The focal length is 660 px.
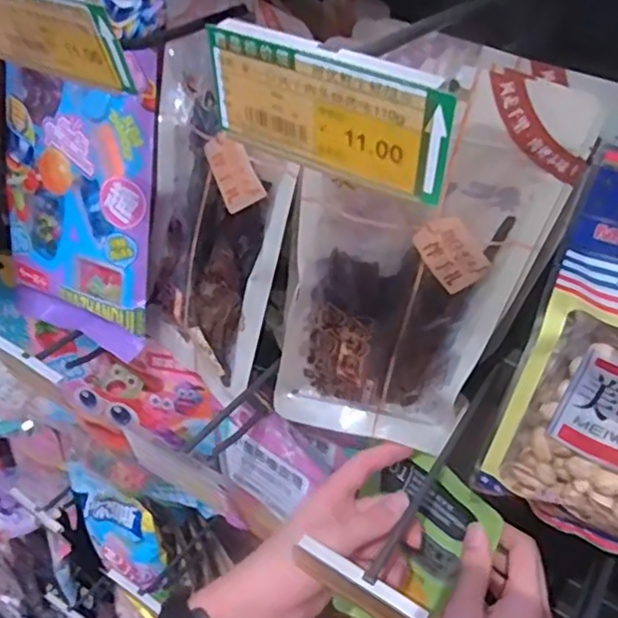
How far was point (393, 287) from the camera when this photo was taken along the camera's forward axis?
0.389m

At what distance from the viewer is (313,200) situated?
374 millimetres

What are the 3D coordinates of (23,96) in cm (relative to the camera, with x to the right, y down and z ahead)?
(-21.5, -16.0, 49.4)

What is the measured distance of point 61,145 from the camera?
47.6 centimetres

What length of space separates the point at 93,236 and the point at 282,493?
255 mm

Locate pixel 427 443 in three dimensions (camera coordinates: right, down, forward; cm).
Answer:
(8.5, 9.7, 47.5)

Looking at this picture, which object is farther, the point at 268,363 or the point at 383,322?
the point at 268,363

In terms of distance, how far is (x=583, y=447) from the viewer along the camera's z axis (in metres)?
0.315

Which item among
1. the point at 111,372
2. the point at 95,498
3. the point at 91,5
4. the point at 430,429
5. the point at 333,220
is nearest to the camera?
the point at 91,5

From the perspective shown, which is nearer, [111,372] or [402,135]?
[402,135]

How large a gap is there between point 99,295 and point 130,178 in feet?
0.365

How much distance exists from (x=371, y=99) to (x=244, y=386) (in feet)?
1.002

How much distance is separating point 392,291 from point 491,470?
11.7cm

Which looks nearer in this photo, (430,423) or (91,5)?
(91,5)

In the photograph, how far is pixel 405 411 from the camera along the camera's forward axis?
0.476 metres

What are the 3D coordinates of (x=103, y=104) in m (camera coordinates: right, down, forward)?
(-0.142, -0.142, 0.454)

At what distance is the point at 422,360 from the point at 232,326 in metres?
0.134

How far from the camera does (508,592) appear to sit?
42.9 centimetres

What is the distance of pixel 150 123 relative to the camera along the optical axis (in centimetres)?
44.9

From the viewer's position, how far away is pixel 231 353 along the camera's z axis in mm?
469

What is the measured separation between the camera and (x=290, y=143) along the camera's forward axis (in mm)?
231

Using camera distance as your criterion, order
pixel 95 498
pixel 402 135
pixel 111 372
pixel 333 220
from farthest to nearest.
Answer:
pixel 95 498 → pixel 111 372 → pixel 333 220 → pixel 402 135

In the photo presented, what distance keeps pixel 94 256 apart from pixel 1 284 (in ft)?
0.616
